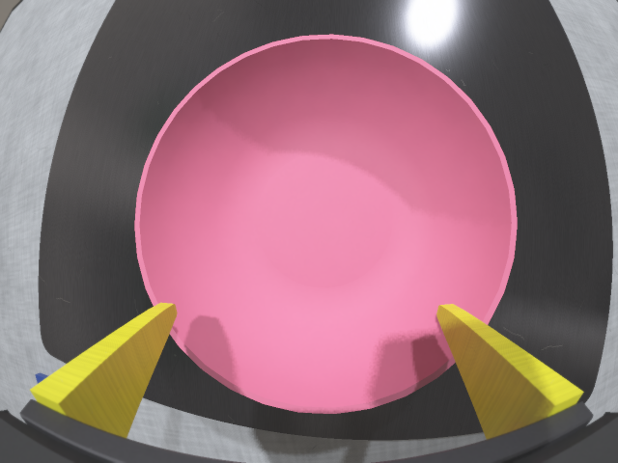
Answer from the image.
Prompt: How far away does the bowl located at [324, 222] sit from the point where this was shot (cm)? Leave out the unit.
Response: 14.1

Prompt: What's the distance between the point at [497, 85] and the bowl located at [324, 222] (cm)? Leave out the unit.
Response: 14.2

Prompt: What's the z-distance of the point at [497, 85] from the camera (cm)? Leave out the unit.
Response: 14.2

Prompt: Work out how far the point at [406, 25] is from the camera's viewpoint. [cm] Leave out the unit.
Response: 15.1

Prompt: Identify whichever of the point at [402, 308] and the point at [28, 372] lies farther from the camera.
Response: point at [28, 372]

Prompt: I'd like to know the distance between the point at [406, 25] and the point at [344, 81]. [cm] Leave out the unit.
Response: 8.1

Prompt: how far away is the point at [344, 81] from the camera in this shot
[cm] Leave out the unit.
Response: 12.9

